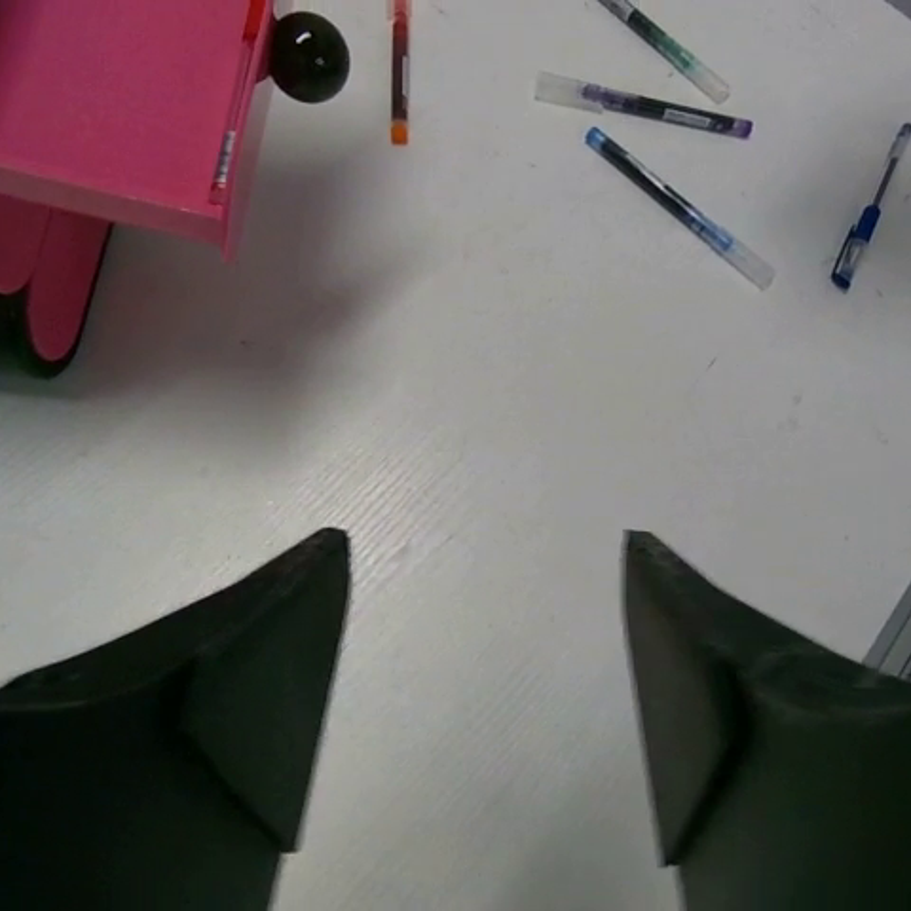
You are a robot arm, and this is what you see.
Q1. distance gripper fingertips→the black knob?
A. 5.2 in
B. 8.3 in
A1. B. 8.3 in

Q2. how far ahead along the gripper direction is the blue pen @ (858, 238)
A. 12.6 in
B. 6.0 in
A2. A. 12.6 in

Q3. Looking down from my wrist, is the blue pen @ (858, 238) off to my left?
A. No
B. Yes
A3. A. No

